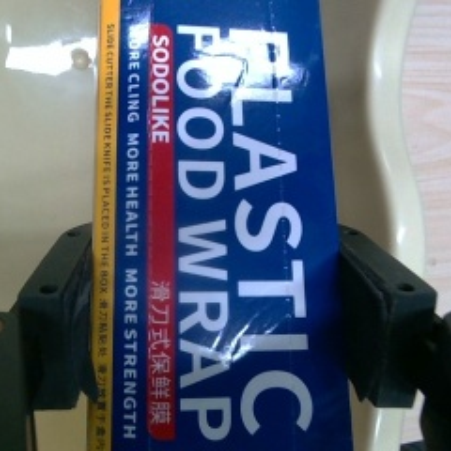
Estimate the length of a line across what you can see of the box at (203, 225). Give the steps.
Actual span ~ 4.7 cm
Edge pixels: (115, 225), (337, 225)
Apparent span = 337 - 115 = 222 px
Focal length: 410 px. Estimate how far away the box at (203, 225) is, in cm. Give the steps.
Depth = focal length * actual span / apparent span = 410 * 4.7 / 222 = 8.7 cm
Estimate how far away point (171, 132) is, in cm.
8.7
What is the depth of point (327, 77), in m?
0.093
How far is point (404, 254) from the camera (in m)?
0.084
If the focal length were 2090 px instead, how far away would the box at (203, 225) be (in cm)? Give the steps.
Depth = focal length * actual span / apparent span = 2090 * 4.7 / 222 = 44.2 cm
